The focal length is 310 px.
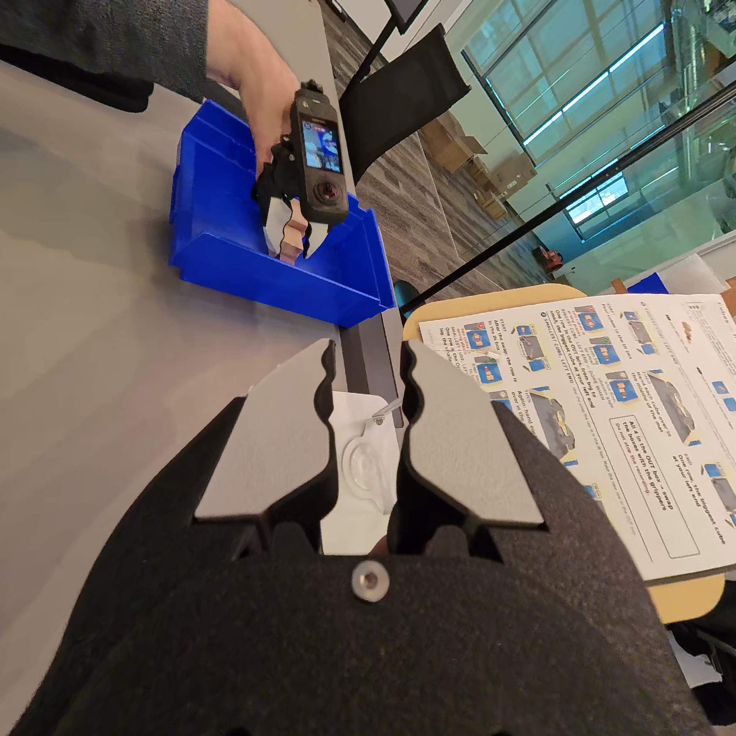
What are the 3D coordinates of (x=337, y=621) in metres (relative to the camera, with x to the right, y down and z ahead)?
(-0.004, 0.037, 0.045)

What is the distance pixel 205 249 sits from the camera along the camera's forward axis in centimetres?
32.4

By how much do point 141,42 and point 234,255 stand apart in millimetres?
176

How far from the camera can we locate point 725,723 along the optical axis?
2358 mm

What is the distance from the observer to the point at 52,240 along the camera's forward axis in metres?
0.299

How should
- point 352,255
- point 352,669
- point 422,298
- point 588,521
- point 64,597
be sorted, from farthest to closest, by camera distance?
point 422,298, point 352,255, point 64,597, point 588,521, point 352,669

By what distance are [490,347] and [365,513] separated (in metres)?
0.272

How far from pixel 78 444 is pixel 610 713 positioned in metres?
0.349

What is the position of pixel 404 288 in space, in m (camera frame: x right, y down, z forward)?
(0.255, -0.545, 2.126)

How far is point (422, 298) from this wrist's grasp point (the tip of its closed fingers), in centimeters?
194.3

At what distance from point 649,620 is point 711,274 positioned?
159.5 cm

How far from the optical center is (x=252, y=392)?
9.4cm

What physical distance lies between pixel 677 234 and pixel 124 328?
5699mm

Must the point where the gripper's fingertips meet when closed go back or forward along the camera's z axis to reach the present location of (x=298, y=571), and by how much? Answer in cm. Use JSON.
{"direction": "back", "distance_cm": 9.3}

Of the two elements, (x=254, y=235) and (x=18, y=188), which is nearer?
(x=18, y=188)

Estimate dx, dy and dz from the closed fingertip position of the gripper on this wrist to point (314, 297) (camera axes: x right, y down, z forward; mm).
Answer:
(-76, -90, 294)

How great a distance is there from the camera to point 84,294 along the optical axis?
300 millimetres

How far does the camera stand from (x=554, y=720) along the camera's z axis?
3.7cm

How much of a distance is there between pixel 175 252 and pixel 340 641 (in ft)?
1.247

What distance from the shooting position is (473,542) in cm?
6.4

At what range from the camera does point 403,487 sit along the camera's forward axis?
76mm

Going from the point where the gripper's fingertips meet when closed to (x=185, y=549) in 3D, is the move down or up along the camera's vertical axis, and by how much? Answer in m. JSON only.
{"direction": "down", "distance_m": 0.043}

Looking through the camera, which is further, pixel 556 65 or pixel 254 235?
pixel 556 65

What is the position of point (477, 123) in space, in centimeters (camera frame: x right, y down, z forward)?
(171.5, -384.8, 485.5)

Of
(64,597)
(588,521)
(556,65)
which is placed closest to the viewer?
(588,521)

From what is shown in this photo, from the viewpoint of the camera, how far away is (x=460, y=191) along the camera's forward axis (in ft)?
14.612

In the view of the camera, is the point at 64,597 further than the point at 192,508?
Yes
